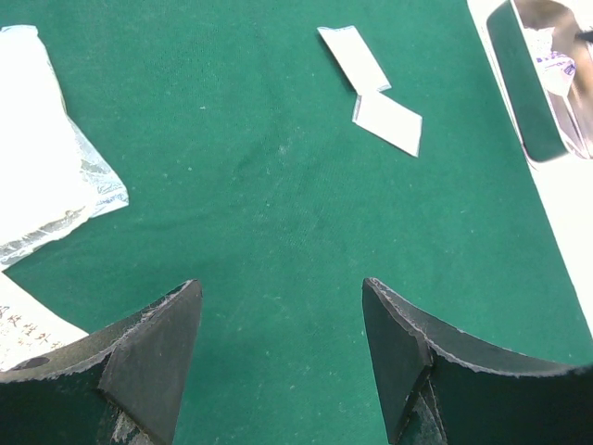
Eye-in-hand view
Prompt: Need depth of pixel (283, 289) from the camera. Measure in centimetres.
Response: 24.2 centimetres

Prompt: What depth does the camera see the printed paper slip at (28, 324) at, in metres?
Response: 0.175 metres

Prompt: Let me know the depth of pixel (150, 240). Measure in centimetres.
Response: 21.4 centimetres

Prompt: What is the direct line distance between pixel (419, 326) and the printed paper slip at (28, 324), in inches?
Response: 7.3 inches

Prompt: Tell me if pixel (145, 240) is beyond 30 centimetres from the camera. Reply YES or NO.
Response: NO

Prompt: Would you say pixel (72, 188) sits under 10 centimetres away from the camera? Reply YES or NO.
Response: NO

